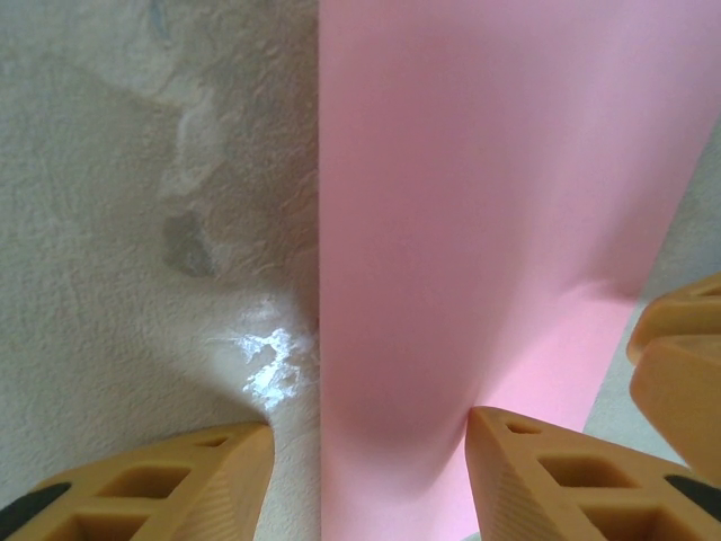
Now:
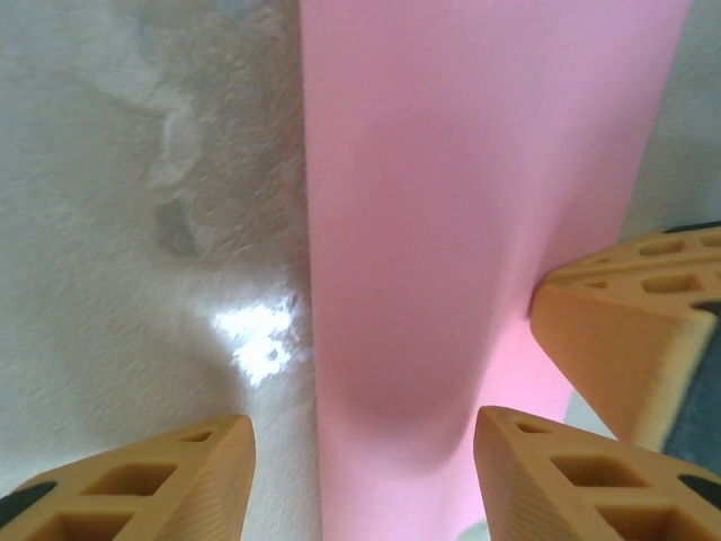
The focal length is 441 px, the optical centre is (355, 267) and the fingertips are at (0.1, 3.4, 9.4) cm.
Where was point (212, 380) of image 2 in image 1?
[222, 406]
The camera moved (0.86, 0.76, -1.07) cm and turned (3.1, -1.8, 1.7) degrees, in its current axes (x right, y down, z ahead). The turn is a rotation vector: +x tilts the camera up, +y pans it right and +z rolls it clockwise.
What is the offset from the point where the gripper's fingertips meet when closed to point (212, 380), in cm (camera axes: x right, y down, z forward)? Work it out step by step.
In image 1: (222, 406)
Lens distortion: small
With the camera's turn undone = (222, 406) rotated by (-3.1, 1.8, -1.7) degrees = (239, 435)
Shift in y = 435 - 380 = 55 px
Pixels from centre = 435 - 267 = 168 px
Depth = (focal length * move down - pixels from centre * move ahead) / shift = (441 * 0.76 - 168 * (-1.07)) / 55 = (335.16 - (-179.76)) / 55 = 514.92 / 55 = 9.4 cm
Right of the camera = (x - centre x) * depth / focal length = (212 - 355) * 9.4 / 441 = -3.0 cm
Down from the camera = (y - centre y) * depth / focal length = (380 - 267) * 9.4 / 441 = 2.4 cm
Offset = (right, down, depth) - fingertips = (-3.0, 2.4, 9.4) - (0.1, 3.4, 9.4) = (-3.1, -1.0, 0.0) cm
Would closing now pinch that exact spot? maybe
